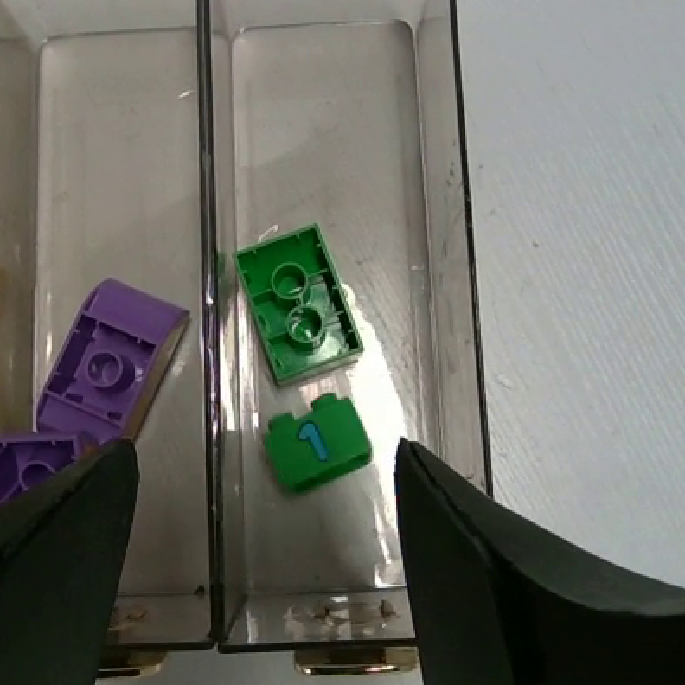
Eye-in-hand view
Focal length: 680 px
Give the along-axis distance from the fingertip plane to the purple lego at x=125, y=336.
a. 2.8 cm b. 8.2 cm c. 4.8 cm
b. 8.2 cm
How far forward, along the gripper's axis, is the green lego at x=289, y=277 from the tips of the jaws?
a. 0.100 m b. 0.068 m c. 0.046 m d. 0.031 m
a. 0.100 m
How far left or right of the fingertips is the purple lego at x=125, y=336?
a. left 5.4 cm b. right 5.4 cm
a. left 5.4 cm
